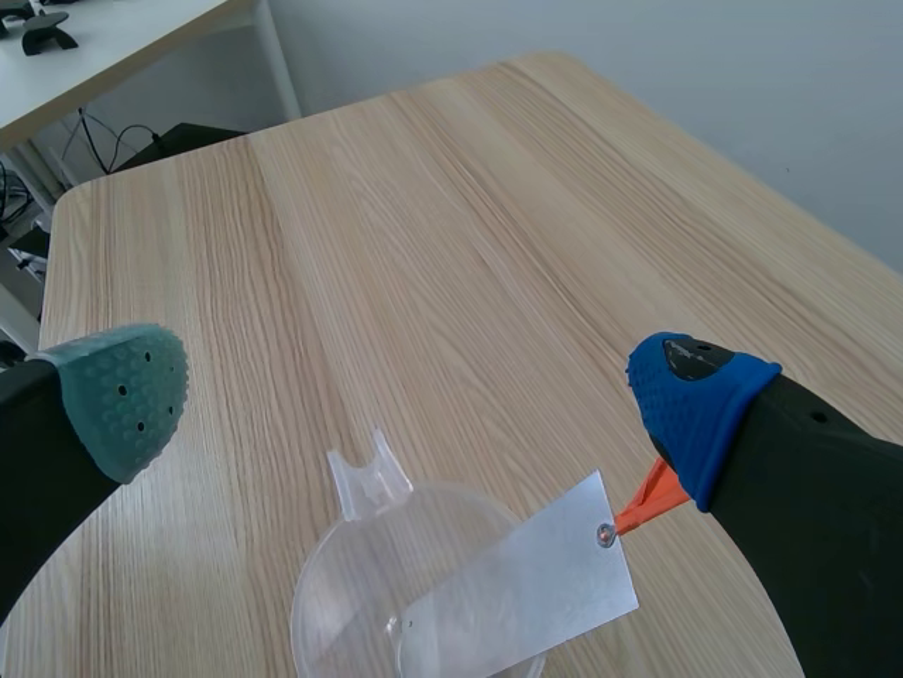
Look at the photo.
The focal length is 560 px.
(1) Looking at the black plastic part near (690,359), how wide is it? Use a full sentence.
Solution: The black plastic part near (690,359) has a width of 0.011m.
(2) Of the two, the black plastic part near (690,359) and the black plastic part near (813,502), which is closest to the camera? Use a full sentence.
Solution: Measured from the camera, the closer of the black plastic part near (690,359) and the black plastic part near (813,502) is the black plastic part near (813,502).
